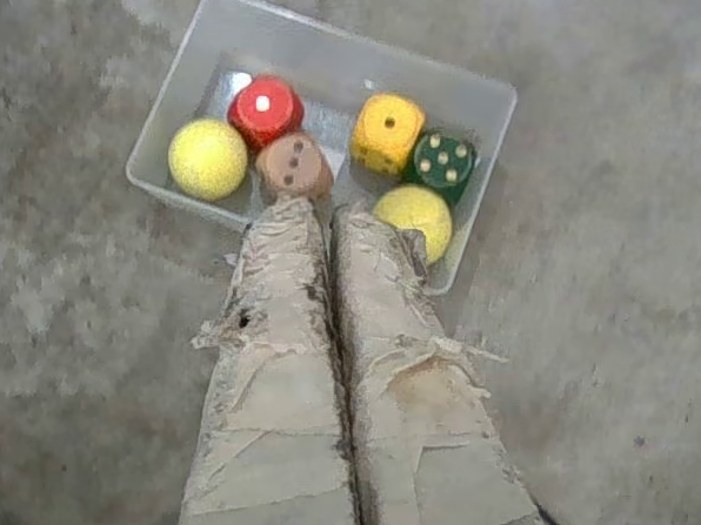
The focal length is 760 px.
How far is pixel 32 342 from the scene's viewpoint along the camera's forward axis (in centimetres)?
60.7

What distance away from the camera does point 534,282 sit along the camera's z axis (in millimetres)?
647

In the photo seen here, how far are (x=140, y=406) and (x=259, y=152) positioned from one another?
0.23m

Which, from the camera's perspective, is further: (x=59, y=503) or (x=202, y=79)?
(x=202, y=79)

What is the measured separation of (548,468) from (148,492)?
1.049 feet

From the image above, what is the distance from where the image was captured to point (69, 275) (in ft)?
2.04

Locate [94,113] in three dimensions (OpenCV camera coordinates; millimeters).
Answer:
(-231, -135, 655)

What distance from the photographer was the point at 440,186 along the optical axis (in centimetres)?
60.7

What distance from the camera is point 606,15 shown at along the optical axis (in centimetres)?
70.7

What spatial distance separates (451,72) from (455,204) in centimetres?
10.5

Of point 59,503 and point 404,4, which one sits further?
point 404,4

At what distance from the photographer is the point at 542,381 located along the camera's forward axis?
2.066 ft

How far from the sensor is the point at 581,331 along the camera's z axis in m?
0.64

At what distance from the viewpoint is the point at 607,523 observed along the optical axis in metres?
0.61

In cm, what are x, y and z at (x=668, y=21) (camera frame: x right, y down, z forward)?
(28.0, -21.5, 71.0)

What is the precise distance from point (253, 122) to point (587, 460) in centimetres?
38.0

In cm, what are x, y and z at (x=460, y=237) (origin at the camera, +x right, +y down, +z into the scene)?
(8.4, -1.9, 61.1)

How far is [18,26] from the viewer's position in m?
0.67

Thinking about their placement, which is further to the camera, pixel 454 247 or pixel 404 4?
pixel 404 4

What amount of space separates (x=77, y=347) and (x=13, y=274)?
0.285 feet

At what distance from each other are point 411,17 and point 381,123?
14.0 centimetres
